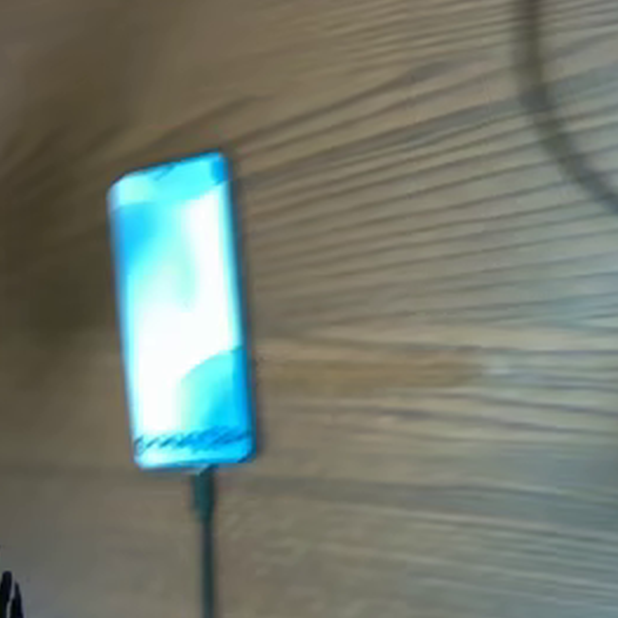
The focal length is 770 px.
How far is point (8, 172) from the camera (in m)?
0.456
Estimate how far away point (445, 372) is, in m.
0.347
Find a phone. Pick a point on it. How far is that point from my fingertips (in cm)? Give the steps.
Where the fingertips would meet: at (398, 598), depth: about 9.5 cm
Phone: at (175, 229), depth: about 39.6 cm
Ahead = object depth - fingertip depth = 39.6 - 9.5 = 30.1 cm
Right of the fingertips: about -11.6 cm
Down from the fingertips: about -8.1 cm
Distance = sqrt(ahead^2 + right^2 + down^2) = sqrt(30.1^2 + (-11.6)^2 + (-8.1)^2) = 33.3 cm
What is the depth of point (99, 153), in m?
0.428
